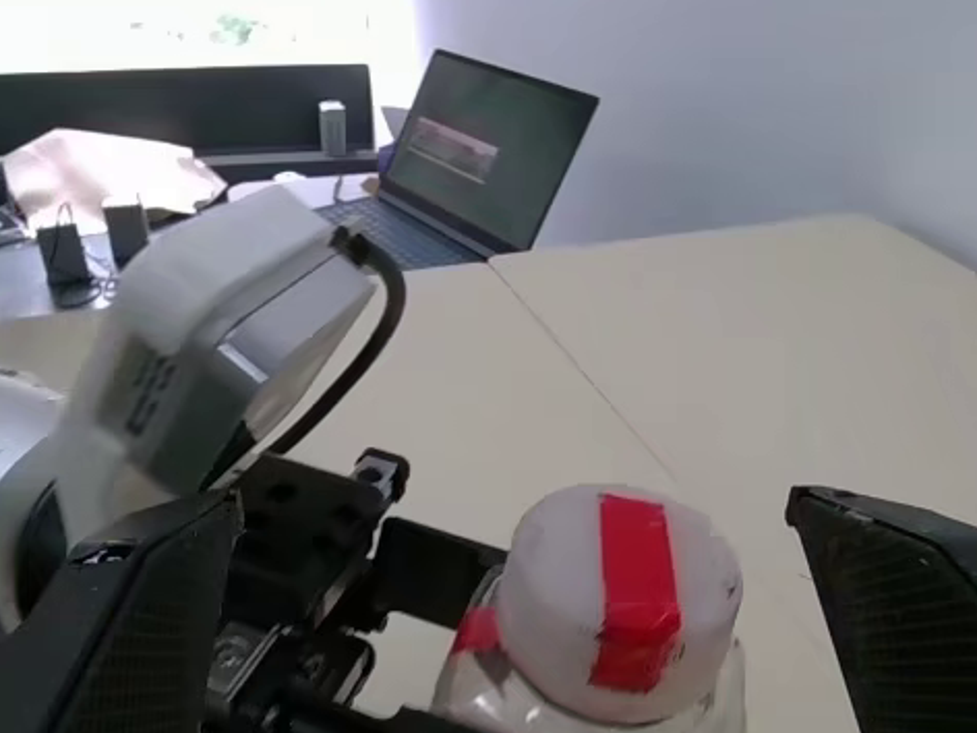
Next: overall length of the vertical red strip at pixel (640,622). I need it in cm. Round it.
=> approx. 3 cm
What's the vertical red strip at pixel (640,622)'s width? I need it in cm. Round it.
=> approx. 1 cm
